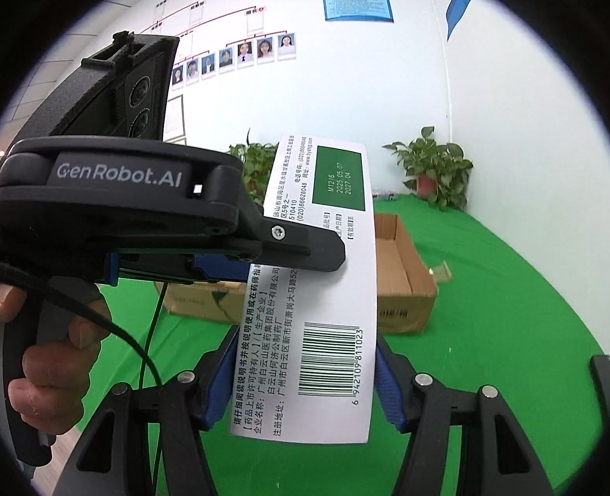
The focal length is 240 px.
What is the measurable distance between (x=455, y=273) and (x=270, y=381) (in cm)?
49.5

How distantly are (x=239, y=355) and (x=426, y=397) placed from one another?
0.245ft

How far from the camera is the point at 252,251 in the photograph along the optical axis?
0.08 m

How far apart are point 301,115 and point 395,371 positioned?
1348 mm

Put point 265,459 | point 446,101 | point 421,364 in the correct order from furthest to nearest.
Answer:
1. point 446,101
2. point 421,364
3. point 265,459

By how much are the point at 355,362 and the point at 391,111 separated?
1.33 m

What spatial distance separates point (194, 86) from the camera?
1.18 metres

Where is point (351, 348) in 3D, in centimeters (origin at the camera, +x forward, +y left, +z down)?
(9.5, -2.0, 4.3)

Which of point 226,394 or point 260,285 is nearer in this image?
point 226,394

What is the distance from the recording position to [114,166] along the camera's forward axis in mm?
40

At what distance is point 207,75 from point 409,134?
1.27m

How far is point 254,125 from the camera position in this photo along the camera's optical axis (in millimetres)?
1246

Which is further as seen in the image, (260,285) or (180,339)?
(180,339)

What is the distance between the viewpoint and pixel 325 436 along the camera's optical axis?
0.255 ft

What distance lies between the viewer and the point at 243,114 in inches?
48.18

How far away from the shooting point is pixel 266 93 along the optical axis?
1152mm

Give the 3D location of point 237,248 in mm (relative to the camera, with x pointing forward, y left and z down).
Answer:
(76, 22, 0)

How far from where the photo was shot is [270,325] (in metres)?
0.10

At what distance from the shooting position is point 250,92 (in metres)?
1.16

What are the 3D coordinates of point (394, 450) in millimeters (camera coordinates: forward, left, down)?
(157, -87, 193)

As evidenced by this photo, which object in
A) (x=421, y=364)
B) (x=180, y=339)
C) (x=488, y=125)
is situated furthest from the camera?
(x=488, y=125)

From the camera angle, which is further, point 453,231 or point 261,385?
point 453,231

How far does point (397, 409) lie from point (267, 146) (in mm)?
1363
